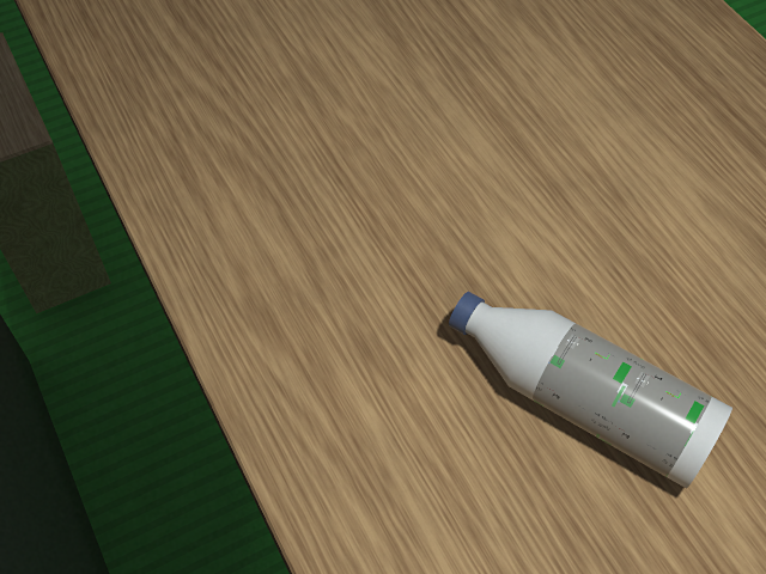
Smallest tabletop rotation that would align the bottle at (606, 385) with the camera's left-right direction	34°
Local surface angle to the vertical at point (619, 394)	64°
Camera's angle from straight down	34°
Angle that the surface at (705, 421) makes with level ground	3°
